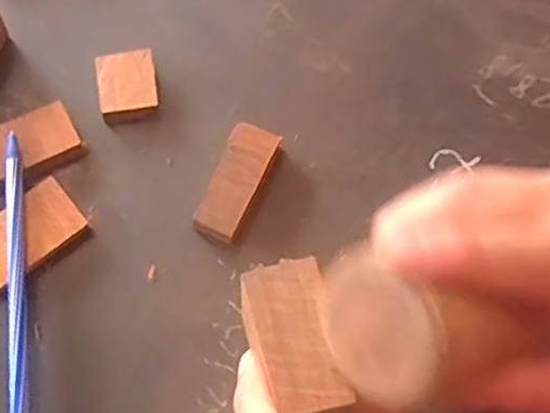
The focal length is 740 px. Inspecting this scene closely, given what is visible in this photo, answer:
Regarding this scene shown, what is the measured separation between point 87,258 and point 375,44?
0.582 feet

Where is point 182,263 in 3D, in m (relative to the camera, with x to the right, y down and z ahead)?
(-0.042, 0.026, 0.333)

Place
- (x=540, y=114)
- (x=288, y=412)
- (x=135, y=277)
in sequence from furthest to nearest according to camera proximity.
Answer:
(x=540, y=114), (x=135, y=277), (x=288, y=412)

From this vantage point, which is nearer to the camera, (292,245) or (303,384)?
(303,384)

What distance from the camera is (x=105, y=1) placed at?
0.377 metres

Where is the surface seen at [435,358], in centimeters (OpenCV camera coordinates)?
(4.7, 4.5, 22.6)

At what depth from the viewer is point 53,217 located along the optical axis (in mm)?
327

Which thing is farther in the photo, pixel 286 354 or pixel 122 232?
pixel 122 232

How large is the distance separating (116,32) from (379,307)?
0.212 meters

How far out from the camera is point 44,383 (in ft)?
1.018

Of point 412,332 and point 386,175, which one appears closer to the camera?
point 412,332

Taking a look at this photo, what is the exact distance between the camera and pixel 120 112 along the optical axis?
0.347 metres

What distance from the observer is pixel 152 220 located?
13.36 inches

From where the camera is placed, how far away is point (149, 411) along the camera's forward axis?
311mm

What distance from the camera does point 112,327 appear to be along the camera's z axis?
1.052 feet

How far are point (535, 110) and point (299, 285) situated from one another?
0.564 ft

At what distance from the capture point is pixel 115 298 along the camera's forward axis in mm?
325

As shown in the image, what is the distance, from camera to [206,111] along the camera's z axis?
359 millimetres

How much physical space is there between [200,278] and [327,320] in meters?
0.095

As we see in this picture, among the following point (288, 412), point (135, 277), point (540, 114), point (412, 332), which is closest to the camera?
point (412, 332)

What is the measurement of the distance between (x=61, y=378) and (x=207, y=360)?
6.5 centimetres

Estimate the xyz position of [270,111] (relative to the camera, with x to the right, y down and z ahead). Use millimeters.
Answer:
(-3, -46, 363)

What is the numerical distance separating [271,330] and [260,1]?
0.627 feet
